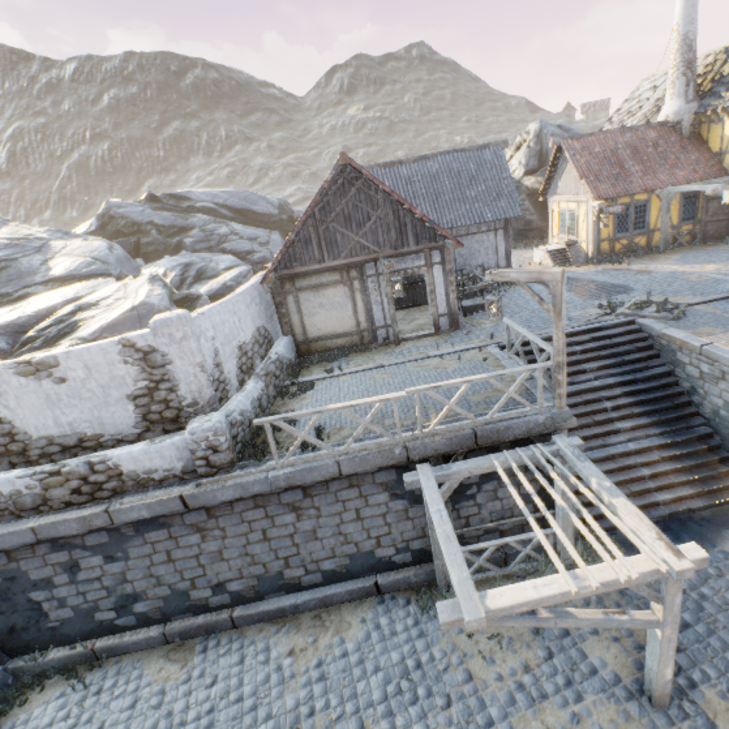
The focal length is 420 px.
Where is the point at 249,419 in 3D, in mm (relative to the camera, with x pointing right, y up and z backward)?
(-2683, -1262, -10077)

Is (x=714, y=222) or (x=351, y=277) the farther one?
(x=714, y=222)

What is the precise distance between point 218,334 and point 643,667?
10.5 metres

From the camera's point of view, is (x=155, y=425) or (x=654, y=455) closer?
(x=155, y=425)

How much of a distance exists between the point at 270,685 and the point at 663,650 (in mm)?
6684

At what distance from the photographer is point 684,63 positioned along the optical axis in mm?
17988

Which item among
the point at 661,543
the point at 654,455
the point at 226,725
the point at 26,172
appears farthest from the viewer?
the point at 26,172

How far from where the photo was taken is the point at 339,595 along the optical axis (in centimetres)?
929

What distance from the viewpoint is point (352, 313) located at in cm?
1375

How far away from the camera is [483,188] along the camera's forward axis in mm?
17714

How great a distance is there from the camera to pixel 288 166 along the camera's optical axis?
75775 mm

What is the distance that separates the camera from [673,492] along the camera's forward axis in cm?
981

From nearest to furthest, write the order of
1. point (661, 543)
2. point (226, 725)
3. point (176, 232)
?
point (661, 543) → point (226, 725) → point (176, 232)

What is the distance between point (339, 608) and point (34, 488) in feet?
21.8

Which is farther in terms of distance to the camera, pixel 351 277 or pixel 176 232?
pixel 176 232

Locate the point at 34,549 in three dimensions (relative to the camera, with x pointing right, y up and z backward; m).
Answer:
(-6.63, -3.70, -8.97)

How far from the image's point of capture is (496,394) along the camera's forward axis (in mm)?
9777

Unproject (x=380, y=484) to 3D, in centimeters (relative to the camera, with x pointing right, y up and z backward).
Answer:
(35, -252, -900)

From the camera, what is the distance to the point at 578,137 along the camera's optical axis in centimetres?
1909

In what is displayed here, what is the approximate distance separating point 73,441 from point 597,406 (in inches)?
500

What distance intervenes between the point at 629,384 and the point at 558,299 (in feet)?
18.2

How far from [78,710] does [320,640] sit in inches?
183

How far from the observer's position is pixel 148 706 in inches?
328
